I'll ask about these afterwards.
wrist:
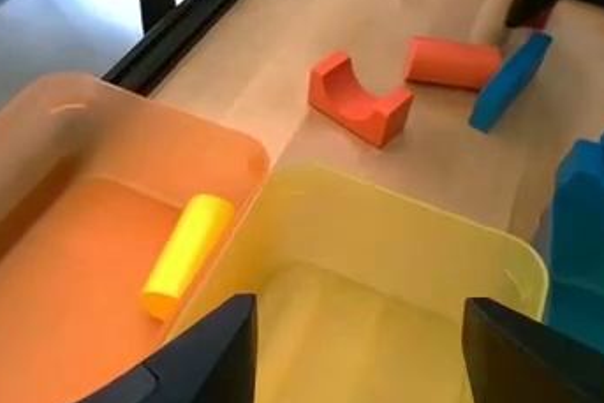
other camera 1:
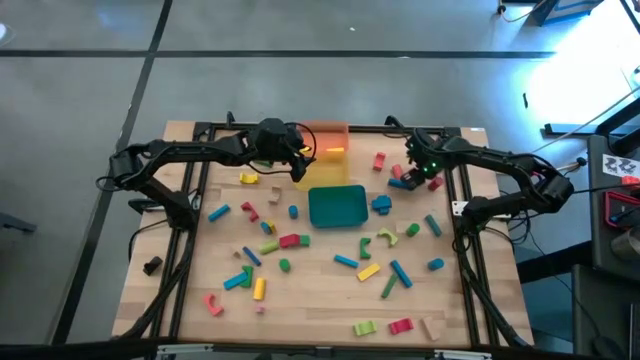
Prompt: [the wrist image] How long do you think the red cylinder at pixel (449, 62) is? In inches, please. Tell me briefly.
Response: I'd guess 2.3 inches.

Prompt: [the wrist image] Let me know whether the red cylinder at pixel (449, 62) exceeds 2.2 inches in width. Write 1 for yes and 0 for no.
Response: 0

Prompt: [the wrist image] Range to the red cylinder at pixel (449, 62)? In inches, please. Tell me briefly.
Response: It's about 15.2 inches away.

